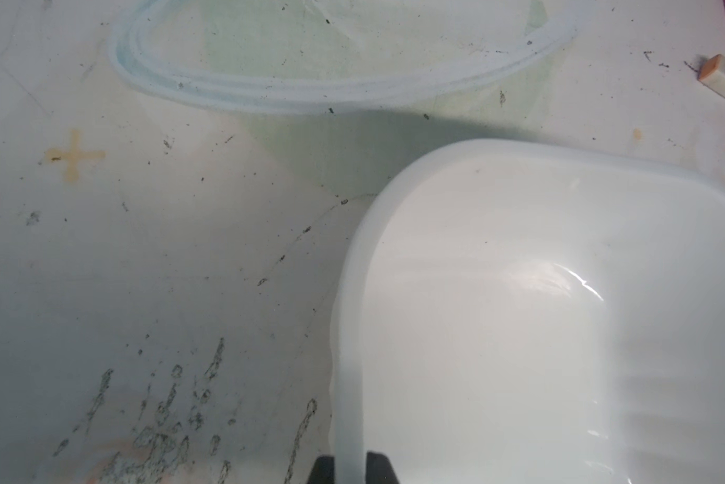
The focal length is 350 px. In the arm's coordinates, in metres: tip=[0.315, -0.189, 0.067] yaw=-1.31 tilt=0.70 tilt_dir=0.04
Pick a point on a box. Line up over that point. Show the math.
Box: at (561, 276)
Spot straight below the gripper: (350, 457)
Gap right in the picture ≈ 0.113 m
Gap up in the picture ≈ 0.057 m
Picture right, in the arm's axes = (cos(yaw), sin(yaw)) = (cos(-1.31), sin(-1.31)) = (0.258, -0.966)
Picture up, in the arm's axes = (-sin(yaw), cos(yaw)) = (0.966, 0.258)
Move = gap right × picture right + gap up × picture up = 0.113 × (0.258, -0.966) + 0.057 × (0.966, 0.258) = (0.084, -0.094) m
Target = tip + move = (0.315, -0.189) + (0.084, -0.094) = (0.399, -0.283) m
Length of the move = √(0.084² + (-0.094)²) = 0.126 m
Already lined up (within 0.02 m)? 0.126 ≥ 0.02, so no
